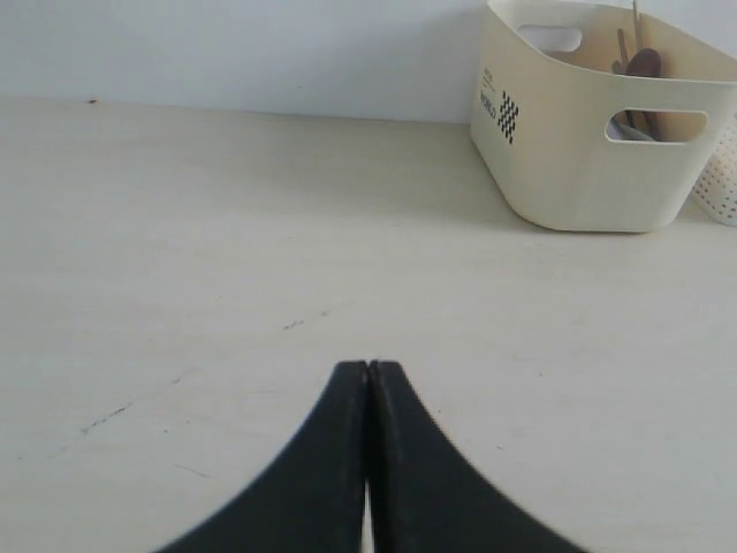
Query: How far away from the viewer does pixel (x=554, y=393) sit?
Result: Pixel (x=554, y=393) sits about 0.349 meters away.
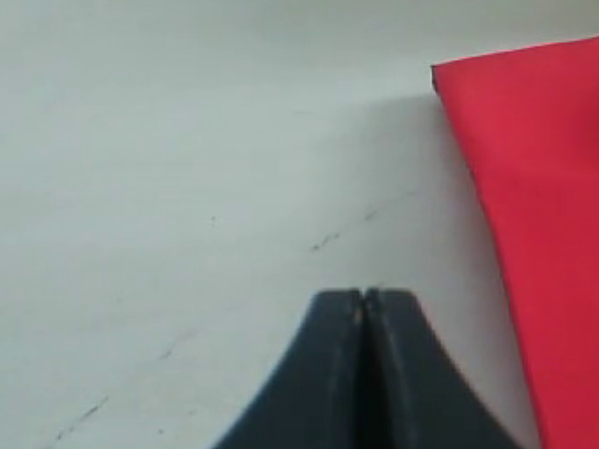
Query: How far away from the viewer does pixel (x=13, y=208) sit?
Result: Pixel (x=13, y=208) sits about 0.446 meters away.
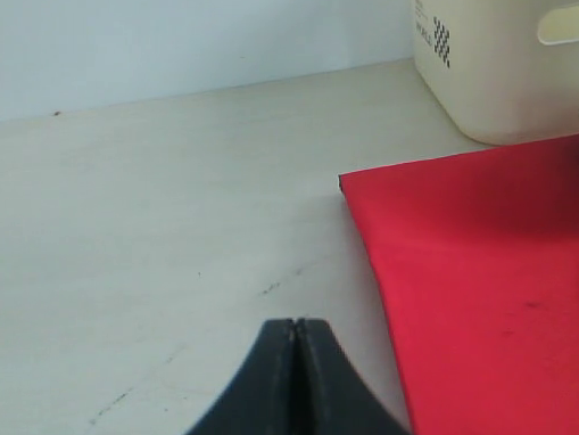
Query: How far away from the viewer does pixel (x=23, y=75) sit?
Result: Pixel (x=23, y=75) sits about 0.646 meters away.
